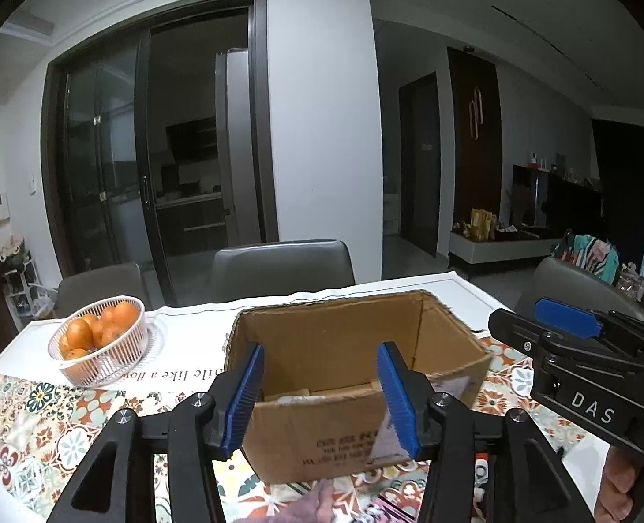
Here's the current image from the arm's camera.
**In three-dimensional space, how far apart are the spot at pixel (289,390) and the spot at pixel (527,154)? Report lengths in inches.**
My estimate is 138.1 in.

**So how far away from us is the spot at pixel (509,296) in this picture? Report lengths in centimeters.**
Approximately 196.9 cm.

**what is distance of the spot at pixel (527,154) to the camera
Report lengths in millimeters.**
I'd estimate 2347 mm.

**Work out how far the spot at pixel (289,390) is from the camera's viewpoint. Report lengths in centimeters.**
35.3 cm from the camera.

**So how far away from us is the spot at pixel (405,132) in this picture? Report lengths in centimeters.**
It's 318.8 cm away.

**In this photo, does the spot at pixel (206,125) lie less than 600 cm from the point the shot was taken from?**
yes

